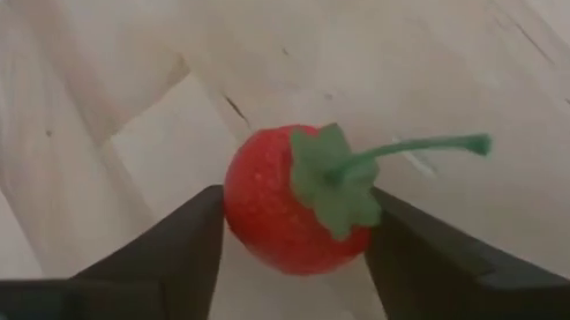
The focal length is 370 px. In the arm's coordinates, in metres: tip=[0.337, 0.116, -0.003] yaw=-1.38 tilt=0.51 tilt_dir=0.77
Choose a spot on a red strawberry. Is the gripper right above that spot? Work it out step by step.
Red strawberry: pixel (280, 206)
Where the gripper would land: (295, 196)
Offset right in the image ≈ 0.001 m
Offset up in the image ≈ 0.001 m
Image right, in the arm's axes = (cos(yaw), sin(yaw)) = (cos(-1.38), sin(-1.38)) = (0.190, -0.982)
Image up, in the arm's axes = (-sin(yaw), cos(yaw)) = (0.982, 0.190)
Move = offset right * image right + offset up * image up = 0.001 * (0.190, -0.982) + 0.001 * (0.982, 0.190) = (0.001, -0.001) m
New position = tip + move = (0.337, 0.116) + (0.001, -0.001) = (0.338, 0.115) m
Distance to move = sqrt(0.001^2 + (-0.001)^2) = 0.001 m
Lined up (within 0.02 m)? 0.001 < 0.02, so yes
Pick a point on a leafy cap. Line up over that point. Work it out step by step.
Leafy cap: pixel (357, 206)
Where the gripper would land: (295, 196)
Offset right in the image ≈ 0.018 m
Offset up in the image ≈ 0.001 m
Image right, in the arm's axes = (cos(yaw), sin(yaw)) = (cos(-1.38), sin(-1.38)) = (0.190, -0.982)
Image up, in the arm's axes = (-sin(yaw), cos(yaw)) = (0.982, 0.190)
Move = offset right * image right + offset up * image up = 0.018 * (0.190, -0.982) + 0.001 * (0.982, 0.190) = (0.004, -0.017) m
New position = tip + move = (0.337, 0.116) + (0.004, -0.017) = (0.341, 0.099) m
Distance to move = sqrt(0.004^2 + (-0.017)^2) = 0.017 m
Lined up before the move (within 0.02 m)? 0.017 < 0.02, so yes
